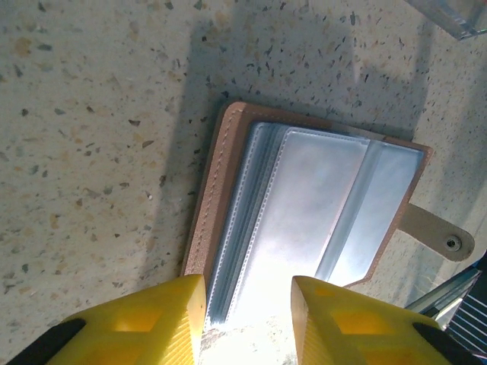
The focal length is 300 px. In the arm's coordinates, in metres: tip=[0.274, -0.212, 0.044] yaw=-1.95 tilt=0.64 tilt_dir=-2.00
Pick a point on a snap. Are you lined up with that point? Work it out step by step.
Snap: pixel (451, 242)
Where the gripper would land if it went straight down: (203, 243)
Gap right in the image ≈ 0.161 m
Gap up in the image ≈ -0.056 m
Image right, in the arm's axes = (cos(yaw), sin(yaw)) = (cos(-1.95), sin(-1.95)) = (-0.370, -0.929)
Image up, in the arm's axes = (-sin(yaw), cos(yaw)) = (0.929, -0.370)
Move = gap right × image right + gap up × image up = 0.161 × (-0.370, -0.929) + (-0.056) × (0.929, -0.370) = (-0.112, -0.129) m
New position = tip + move = (0.274, -0.212) + (-0.112, -0.129) = (0.162, -0.341) m
Length of the move = √((-0.112)² + (-0.129)²) = 0.171 m
Lined up (within 0.02 m)? 0.171 ≥ 0.02, so no
